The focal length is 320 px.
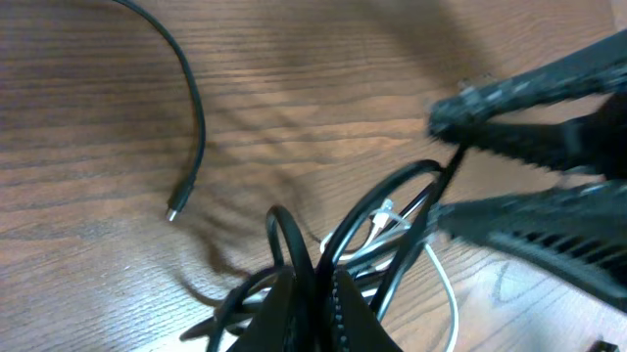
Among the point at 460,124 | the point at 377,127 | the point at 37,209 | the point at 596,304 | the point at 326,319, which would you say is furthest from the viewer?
the point at 596,304

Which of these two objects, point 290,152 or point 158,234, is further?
point 290,152

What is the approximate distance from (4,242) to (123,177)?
6.6 cm

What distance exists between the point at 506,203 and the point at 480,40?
403 mm

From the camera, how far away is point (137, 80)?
21.1 cm

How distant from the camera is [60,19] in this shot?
7.63 inches

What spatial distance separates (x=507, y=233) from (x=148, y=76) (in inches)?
8.90

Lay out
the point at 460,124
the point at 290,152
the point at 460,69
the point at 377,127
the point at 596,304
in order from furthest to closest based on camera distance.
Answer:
1. the point at 596,304
2. the point at 460,69
3. the point at 377,127
4. the point at 290,152
5. the point at 460,124

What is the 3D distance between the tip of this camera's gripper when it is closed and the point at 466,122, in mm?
74

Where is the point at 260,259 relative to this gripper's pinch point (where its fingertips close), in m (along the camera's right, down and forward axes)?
(-0.041, 0.030, 0.147)

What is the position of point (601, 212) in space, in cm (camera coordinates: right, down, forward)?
(6.9, 0.9, 7.6)

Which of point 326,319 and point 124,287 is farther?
point 124,287

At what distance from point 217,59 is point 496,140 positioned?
0.657 ft

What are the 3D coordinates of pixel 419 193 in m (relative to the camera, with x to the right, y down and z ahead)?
(0.101, 0.016, 0.309)

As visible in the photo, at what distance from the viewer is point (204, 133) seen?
0.229 m

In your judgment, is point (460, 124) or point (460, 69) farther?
point (460, 69)

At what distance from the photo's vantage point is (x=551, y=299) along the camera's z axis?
0.435 meters

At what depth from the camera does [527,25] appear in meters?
0.468

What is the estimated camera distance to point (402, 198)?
0.971 feet

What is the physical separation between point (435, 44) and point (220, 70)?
252mm

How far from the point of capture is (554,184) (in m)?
0.453

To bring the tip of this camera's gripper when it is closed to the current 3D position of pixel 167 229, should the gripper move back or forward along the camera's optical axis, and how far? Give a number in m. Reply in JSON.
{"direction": "forward", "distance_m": 0.118}

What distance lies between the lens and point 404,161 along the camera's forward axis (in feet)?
1.061

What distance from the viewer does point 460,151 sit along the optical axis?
120 millimetres

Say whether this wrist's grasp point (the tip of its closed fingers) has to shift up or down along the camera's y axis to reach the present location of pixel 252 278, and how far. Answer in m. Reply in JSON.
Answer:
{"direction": "down", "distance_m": 0.037}

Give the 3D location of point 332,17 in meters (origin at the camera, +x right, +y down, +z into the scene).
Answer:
(0.015, -0.148, 0.295)

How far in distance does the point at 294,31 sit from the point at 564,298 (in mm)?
513
